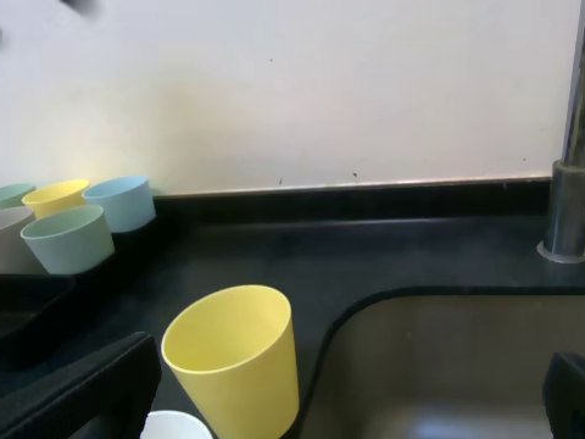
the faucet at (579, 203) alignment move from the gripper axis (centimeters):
right: 21, down: 8
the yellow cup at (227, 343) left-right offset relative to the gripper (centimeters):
left: 9
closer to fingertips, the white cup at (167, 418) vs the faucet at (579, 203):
white cup
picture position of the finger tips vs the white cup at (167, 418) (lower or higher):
higher
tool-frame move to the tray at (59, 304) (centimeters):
left: 27, down: 16, forward: 21
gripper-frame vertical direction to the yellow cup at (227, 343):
down
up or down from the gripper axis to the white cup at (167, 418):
down
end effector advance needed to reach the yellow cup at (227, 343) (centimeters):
13
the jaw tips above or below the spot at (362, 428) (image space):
above
